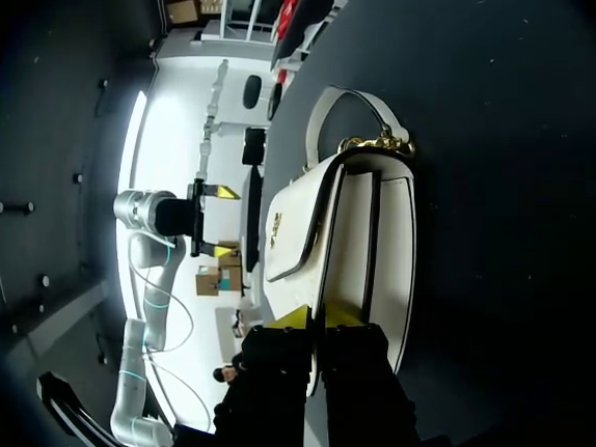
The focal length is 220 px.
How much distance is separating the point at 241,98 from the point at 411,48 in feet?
11.156

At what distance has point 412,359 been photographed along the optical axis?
0.101 meters

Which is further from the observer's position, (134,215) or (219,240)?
(219,240)

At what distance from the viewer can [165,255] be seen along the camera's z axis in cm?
51.8

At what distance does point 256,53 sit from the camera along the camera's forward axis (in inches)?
103.79

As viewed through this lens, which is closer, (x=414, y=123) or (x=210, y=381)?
(x=414, y=123)

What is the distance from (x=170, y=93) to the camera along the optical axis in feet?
8.199

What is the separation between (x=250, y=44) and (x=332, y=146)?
3.665 meters

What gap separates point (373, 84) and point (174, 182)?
3.080 m

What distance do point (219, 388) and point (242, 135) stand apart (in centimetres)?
389.4

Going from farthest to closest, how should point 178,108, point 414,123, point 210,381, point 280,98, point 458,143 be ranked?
point 210,381
point 178,108
point 280,98
point 414,123
point 458,143

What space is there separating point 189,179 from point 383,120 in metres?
3.033

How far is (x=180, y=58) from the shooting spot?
2369mm

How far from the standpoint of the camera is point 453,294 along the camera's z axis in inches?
3.33

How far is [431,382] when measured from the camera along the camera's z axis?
0.083 m

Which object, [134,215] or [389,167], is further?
[134,215]

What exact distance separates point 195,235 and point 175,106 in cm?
322.5

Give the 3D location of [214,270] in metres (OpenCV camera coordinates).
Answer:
(-1.021, 0.564, 2.499)

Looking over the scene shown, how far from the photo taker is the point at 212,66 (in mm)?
2606

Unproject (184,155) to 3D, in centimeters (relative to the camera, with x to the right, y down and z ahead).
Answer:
(-158.1, -93.1, 263.8)

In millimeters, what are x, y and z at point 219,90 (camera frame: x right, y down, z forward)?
(-853, -1389, 1907)

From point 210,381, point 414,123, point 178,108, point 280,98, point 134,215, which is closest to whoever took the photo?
point 414,123

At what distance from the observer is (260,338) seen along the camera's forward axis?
0.076 metres
